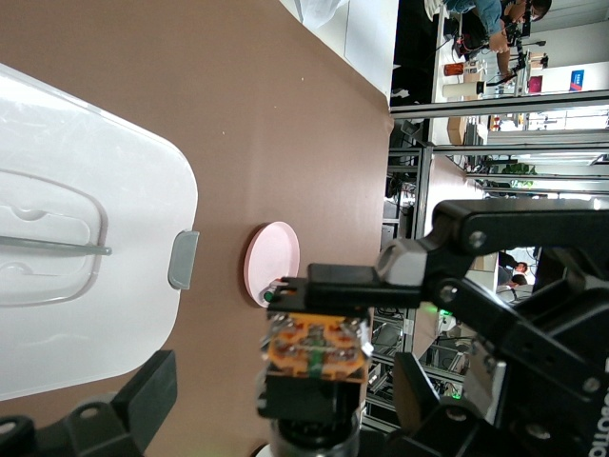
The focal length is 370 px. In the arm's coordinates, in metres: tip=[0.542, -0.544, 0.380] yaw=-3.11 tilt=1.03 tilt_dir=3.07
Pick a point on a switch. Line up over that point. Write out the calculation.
Switch: at (316, 347)
Going straight down, the gripper lands at: (284, 372)
Error right in the image ≈ 0.001 m
Error up in the image ≈ 0.015 m
Image right, in the arm's axes = (cos(yaw), sin(yaw)) = (cos(-3.11), sin(-3.11)) = (-1.000, -0.032)
Image up, in the arm's axes = (-sin(yaw), cos(yaw)) = (0.032, -1.000)
Move = error right × image right + error up × image up = 0.001 × (-1.000, -0.032) + 0.015 × (0.032, -1.000) = (-0.001, -0.015) m
New position = tip + move = (0.542, -0.544) + (-0.001, -0.015) = (0.541, -0.559) m
Length of the move = √((-0.001)² + (-0.015)²) = 0.015 m
Lined up already (within 0.02 m)? 0.015 < 0.02, so yes
